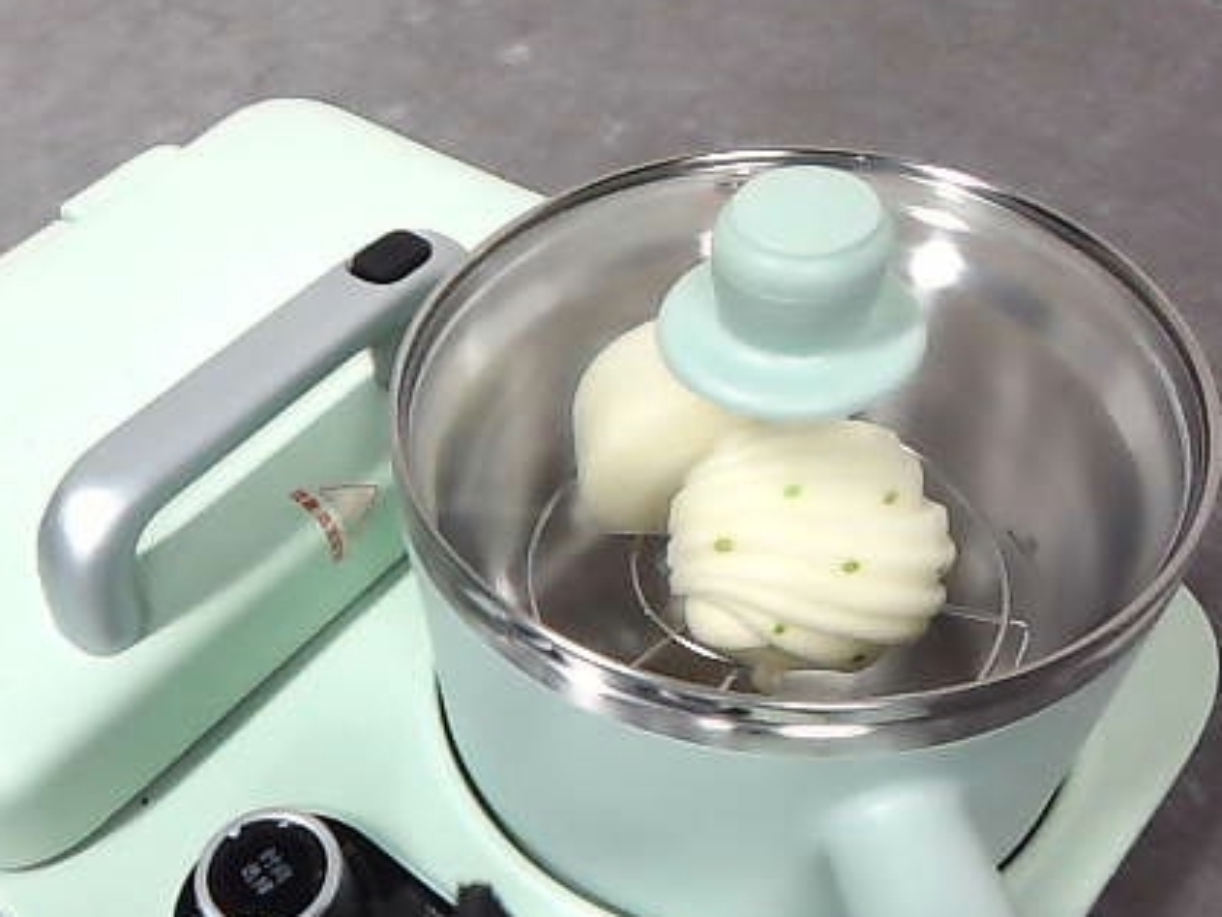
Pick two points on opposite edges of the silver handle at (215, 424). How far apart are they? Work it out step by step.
Physical size ≈ 12.2 cm
Endpoints: (53, 613), (371, 244)
Size in pixels = √((371 - 53)² + (613 - 244)²) = 487 px
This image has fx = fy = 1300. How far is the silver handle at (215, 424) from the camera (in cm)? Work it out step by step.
Depth = focal length · physical size / size in pixels = 1300 · 12.2 / 487 = 32.6 cm
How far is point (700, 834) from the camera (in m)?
0.25
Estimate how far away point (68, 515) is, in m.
0.29
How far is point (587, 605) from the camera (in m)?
0.30
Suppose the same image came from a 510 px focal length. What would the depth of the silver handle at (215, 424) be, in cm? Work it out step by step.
Depth = focal length · physical size / size in pixels = 510 · 12.2 / 487 = 12.8 cm
